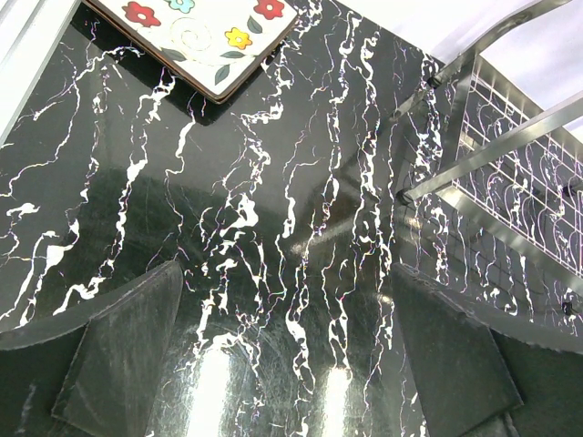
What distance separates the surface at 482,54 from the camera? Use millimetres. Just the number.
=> 593
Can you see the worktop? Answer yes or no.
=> Yes
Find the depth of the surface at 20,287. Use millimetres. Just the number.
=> 296
